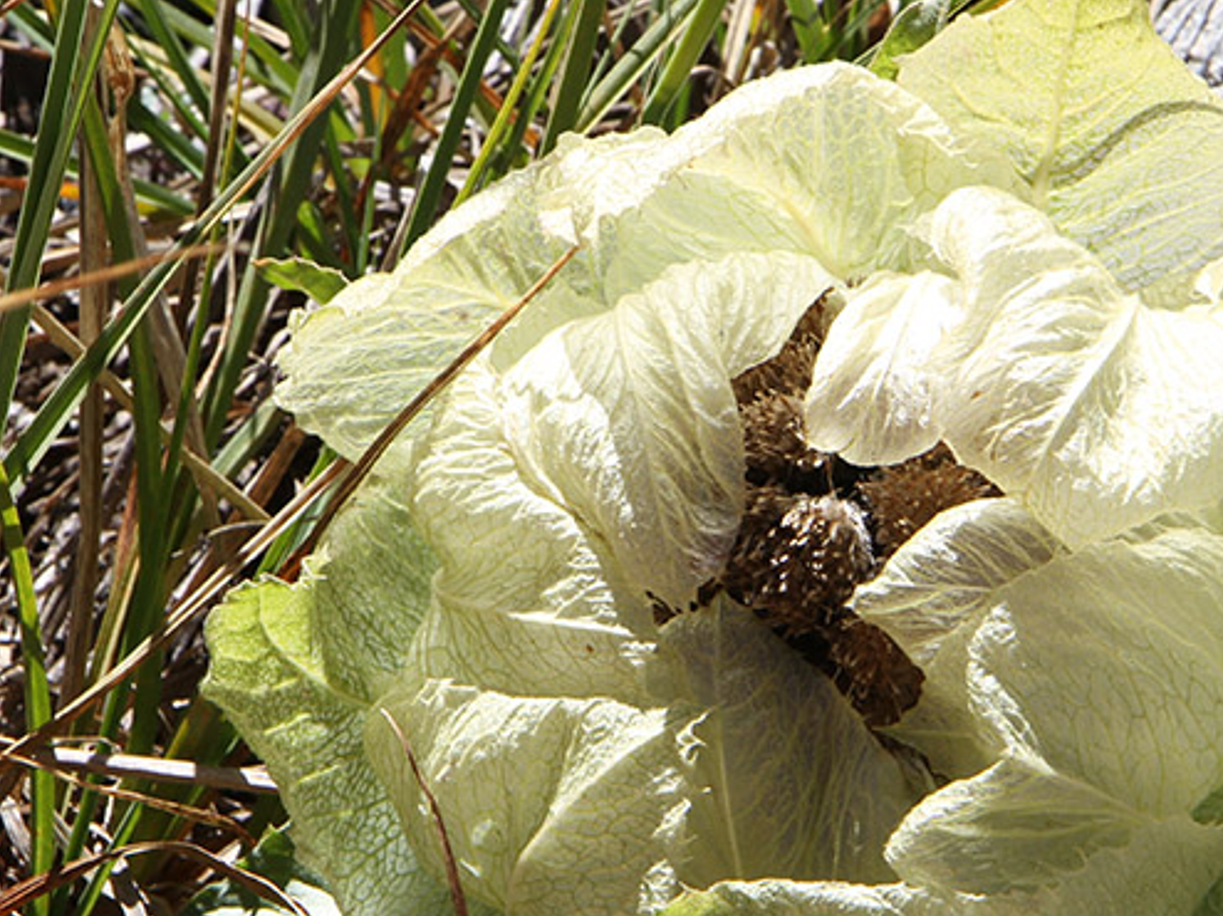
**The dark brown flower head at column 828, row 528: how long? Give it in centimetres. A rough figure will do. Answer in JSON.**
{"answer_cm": 6}

